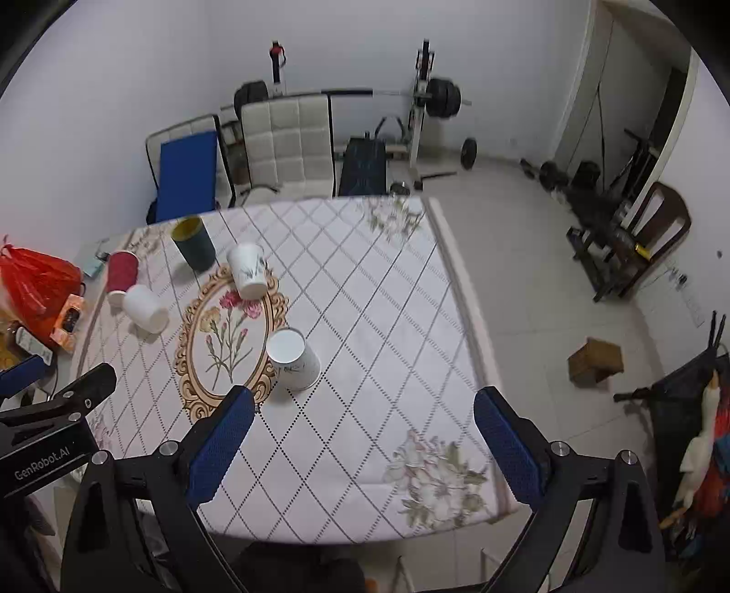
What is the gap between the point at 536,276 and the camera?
155.7 centimetres

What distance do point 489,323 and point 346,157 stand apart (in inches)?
58.65

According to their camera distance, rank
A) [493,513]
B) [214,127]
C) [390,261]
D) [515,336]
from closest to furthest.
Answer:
[493,513] < [390,261] < [214,127] < [515,336]

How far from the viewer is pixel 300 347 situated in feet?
1.183

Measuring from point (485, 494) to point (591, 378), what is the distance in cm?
140.7

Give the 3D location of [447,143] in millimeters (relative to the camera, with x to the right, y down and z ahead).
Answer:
(788, -1547, 2210)

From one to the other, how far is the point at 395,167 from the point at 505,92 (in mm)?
1310

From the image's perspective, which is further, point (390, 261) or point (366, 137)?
point (366, 137)

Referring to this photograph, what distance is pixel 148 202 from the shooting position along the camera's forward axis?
1.041 meters

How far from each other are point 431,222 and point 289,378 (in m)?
0.470

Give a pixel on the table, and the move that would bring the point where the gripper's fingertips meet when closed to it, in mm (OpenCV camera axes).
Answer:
(365, 292), offset (3, -68, 387)

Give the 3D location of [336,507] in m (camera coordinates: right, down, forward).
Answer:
(-0.037, 0.279, 0.323)

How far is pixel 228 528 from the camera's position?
287mm

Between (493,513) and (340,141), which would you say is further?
(340,141)

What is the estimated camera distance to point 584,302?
1.464 m

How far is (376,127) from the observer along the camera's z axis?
2.004m

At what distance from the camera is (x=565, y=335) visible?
1323mm

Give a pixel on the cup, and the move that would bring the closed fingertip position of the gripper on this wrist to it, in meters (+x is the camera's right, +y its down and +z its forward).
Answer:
(293, 359), offset (-0.091, 0.028, 0.221)

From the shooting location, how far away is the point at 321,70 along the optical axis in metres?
1.539
